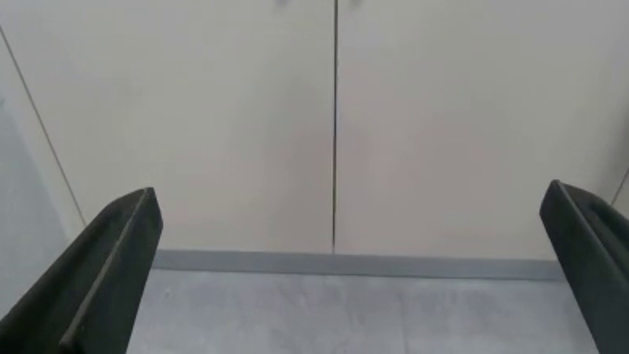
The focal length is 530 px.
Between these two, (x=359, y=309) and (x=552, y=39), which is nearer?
(x=552, y=39)

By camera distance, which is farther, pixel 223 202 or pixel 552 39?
pixel 223 202

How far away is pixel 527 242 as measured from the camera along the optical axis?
86.5 centimetres

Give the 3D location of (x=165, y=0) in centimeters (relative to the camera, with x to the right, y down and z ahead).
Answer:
(-17.3, -20.3, 62.6)

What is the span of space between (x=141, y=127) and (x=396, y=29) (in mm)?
370

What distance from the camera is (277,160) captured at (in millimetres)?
771

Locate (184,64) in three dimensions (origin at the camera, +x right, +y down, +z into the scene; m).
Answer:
(-0.164, -0.141, 0.678)

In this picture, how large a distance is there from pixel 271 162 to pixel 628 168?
20.43 inches

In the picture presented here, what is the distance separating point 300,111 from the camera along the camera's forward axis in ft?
2.35

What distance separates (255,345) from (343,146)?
393 millimetres

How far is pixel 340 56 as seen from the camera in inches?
26.06

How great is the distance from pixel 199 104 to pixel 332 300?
0.45 meters

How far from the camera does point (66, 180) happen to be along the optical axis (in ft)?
2.66

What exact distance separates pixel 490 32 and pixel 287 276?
584mm

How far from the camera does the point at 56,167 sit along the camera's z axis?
2.601 ft

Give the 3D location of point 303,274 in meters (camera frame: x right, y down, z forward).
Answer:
(-0.021, 0.191, 1.011)

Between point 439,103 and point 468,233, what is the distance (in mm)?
260

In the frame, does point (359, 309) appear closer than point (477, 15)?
No

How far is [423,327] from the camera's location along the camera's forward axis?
91.4 centimetres

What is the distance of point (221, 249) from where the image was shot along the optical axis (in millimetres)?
894

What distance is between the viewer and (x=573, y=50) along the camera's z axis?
2.113ft
